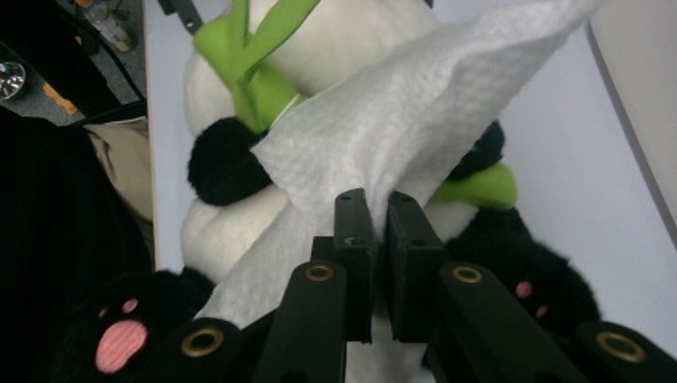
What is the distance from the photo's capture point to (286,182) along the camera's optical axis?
0.10m

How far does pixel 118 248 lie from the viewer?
0.31 m

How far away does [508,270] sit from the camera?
4.10 inches

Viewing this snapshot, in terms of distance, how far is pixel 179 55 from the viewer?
26.5 centimetres

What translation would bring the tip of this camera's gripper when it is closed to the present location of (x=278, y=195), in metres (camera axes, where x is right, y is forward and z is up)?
(-0.028, 0.000, 0.005)

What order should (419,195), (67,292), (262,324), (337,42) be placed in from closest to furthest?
(262,324) < (419,195) < (337,42) < (67,292)

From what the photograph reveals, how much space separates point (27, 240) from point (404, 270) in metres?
0.31

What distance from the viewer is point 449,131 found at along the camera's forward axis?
9.8 centimetres

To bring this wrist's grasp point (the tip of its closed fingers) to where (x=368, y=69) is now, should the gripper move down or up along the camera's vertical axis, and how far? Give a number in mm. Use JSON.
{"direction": "up", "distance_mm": 47}

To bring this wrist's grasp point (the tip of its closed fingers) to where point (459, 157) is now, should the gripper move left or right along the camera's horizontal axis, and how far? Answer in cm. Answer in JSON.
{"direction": "right", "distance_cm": 2.7}

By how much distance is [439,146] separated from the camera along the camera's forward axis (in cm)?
9.8

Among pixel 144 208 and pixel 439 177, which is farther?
pixel 144 208

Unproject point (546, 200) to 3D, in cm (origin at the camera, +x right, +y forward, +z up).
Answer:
(13.0, 21.5, -0.5)

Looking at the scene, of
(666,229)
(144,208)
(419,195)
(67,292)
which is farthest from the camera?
(144,208)

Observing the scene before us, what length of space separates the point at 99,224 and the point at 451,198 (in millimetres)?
314

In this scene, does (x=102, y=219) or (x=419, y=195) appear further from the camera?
(x=102, y=219)

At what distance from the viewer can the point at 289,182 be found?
0.10 meters

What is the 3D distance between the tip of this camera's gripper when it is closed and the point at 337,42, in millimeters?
66

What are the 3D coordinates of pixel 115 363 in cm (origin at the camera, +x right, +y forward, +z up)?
(-6.2, 9.5, -4.7)

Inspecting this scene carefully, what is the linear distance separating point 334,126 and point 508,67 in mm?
50

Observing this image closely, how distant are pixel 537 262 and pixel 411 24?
0.348ft

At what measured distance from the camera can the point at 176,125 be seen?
9.79 inches

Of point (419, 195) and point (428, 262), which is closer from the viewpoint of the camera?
point (428, 262)

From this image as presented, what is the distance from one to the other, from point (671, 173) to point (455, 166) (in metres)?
0.18

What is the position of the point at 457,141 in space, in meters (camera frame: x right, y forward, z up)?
(0.034, 0.099, 0.014)

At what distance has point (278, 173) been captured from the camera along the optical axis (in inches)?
4.15

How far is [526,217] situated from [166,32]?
29.4 centimetres
